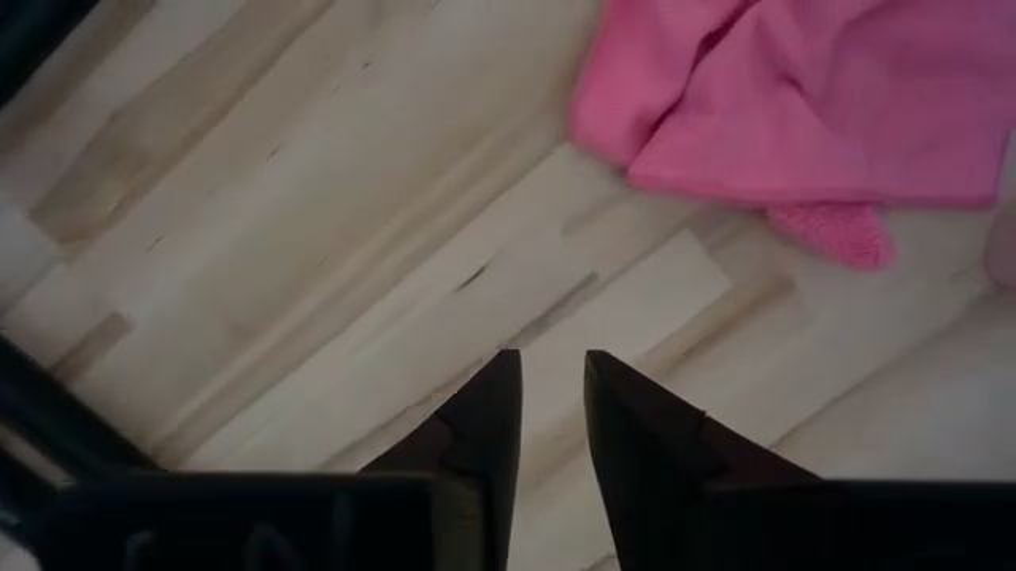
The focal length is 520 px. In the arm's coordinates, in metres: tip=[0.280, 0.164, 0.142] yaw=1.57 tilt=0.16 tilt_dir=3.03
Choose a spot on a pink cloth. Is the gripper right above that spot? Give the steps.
Pink cloth: at (813, 110)
Spot straight below the gripper: (526, 269)
Offset right in the picture ≈ 0.122 m
Offset up in the picture ≈ 0.075 m
Picture right, in the arm's axes = (cos(yaw), sin(yaw)) = (cos(1.57), sin(1.57)) = (0.001, 1.000)
Picture up, in the arm's axes = (-sin(yaw), cos(yaw)) = (-1.000, 0.001)
Move = offset right * picture right + offset up * picture up = 0.122 * (0.001, 1.000) + 0.075 * (-1.000, 0.001) = (-0.075, 0.122) m
Target = tip + move = (0.280, 0.164) + (-0.075, 0.122) = (0.205, 0.286) m
Distance to move = sqrt((-0.075)^2 + 0.122^2) = 0.143 m
Lined up (within 0.02 m)? 0.143 >= 0.02, so no
